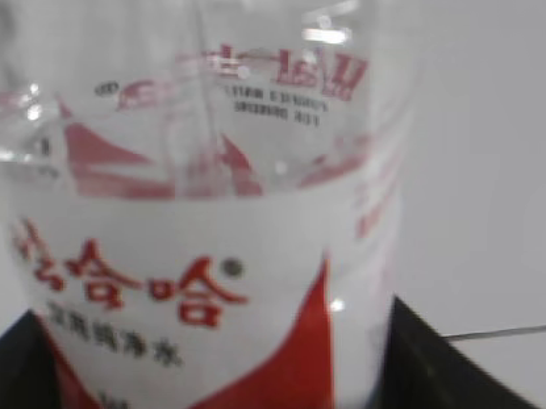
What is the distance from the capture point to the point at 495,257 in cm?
33.9

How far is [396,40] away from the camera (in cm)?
34.3

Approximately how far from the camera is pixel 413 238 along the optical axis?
339mm

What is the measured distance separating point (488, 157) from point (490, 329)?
0.09 metres

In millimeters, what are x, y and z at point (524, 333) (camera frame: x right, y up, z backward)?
(127, -65, -342)

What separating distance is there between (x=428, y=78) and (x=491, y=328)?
13.2cm

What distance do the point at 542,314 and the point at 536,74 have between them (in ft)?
0.40

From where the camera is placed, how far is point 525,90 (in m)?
0.33

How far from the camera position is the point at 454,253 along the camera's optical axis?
1.113 feet

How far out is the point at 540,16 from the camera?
1.082 feet

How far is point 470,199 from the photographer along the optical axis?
13.29 inches

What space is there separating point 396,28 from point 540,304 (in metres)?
0.16

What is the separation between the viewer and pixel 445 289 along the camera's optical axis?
0.34m

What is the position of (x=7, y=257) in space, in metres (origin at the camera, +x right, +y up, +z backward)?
(-0.153, -0.031, -0.364)

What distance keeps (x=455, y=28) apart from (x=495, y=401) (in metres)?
0.28

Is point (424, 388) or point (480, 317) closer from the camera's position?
point (424, 388)

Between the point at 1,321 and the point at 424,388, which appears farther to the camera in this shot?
the point at 1,321

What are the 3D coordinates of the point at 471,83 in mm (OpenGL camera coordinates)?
(99, 61, -334)

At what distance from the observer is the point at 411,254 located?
0.34 metres
